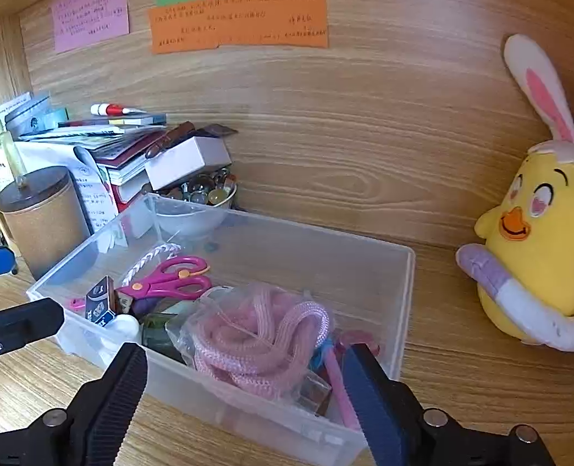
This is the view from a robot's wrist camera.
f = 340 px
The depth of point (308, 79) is 33.2cm.
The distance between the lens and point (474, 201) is 34.4cm.
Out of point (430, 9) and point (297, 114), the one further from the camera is point (297, 114).
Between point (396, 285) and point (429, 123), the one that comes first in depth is point (396, 285).
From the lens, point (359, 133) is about 34.8cm away.
